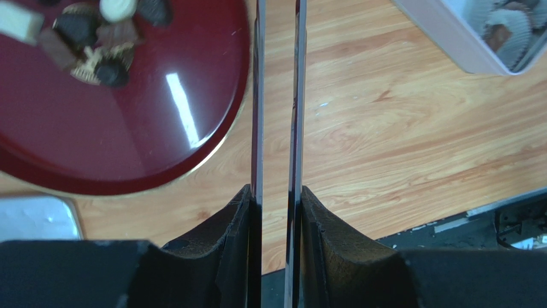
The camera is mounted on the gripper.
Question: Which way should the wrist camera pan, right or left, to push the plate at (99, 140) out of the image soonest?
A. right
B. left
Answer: A

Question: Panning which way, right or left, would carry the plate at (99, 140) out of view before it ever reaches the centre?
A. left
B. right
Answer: B

